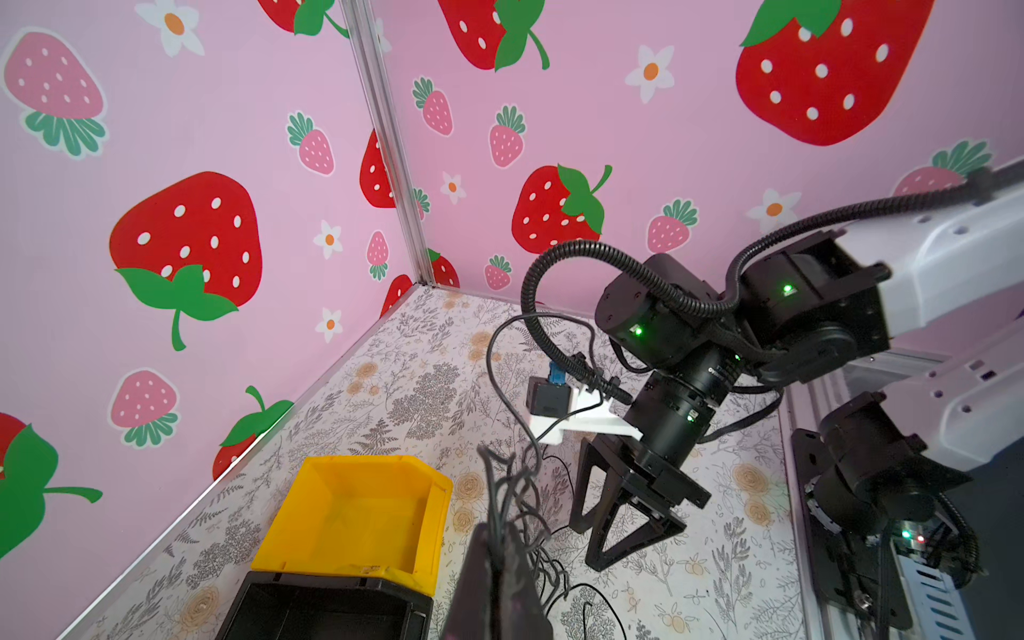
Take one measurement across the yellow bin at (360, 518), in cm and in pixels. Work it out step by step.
Real span ≈ 18.4 cm
Opposite edges: (282, 505), (443, 529)
Apparent span = sqrt((443 - 282)^2 + (529 - 505)^2) = 163 px
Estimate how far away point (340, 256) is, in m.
0.685
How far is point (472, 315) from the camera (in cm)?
75.1
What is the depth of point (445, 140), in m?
0.680
